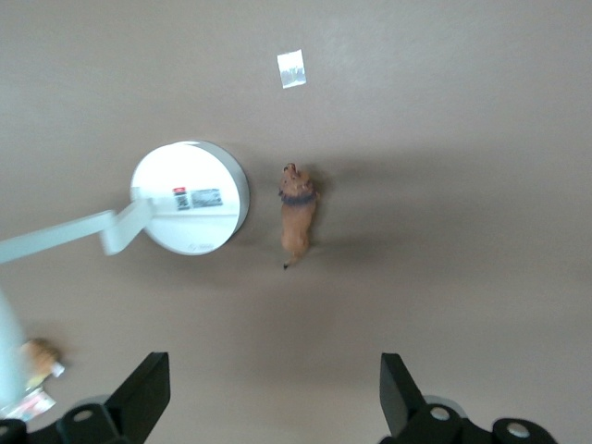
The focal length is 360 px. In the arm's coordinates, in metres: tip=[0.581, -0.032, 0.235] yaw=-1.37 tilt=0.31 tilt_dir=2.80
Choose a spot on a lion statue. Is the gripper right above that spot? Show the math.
Lion statue: at (296, 216)
Going straight down, the gripper lands at: (324, 209)
Gap right in the image ~ -0.020 m
Gap up in the image ~ 0.009 m
Image right, in the arm's axes = (cos(yaw), sin(yaw)) = (cos(-1.37), sin(-1.37)) = (0.199, -0.980)
Image up, in the arm's axes = (-sin(yaw), cos(yaw)) = (0.980, 0.199)
Move = gap right * image right + gap up * image up = -0.020 * (0.199, -0.980) + 0.009 * (0.980, 0.199) = (0.005, 0.021) m
Goal = tip + move = (0.581, -0.032) + (0.005, 0.021) = (0.586, -0.011) m
Distance to move = sqrt(0.005**2 + 0.021**2) = 0.022 m
Lined up (within 0.02 m)? 0.022 >= 0.02, so no
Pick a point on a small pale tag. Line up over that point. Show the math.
Small pale tag: at (292, 67)
Going straight down, the gripper lands at: (324, 209)
Gap right in the image ~ -0.031 m
Gap up in the image ~ 0.140 m
Image right, in the arm's axes = (cos(yaw), sin(yaw)) = (cos(-1.37), sin(-1.37)) = (0.199, -0.980)
Image up, in the arm's axes = (-sin(yaw), cos(yaw)) = (0.980, 0.199)
Move = gap right * image right + gap up * image up = -0.031 * (0.199, -0.980) + 0.140 * (0.980, 0.199) = (0.131, 0.058) m
Goal = tip + move = (0.581, -0.032) + (0.131, 0.058) = (0.712, 0.026) m
Distance to move = sqrt(0.131**2 + 0.058**2) = 0.143 m
Lined up before the move (within 0.02 m)? 0.143 >= 0.02, so no
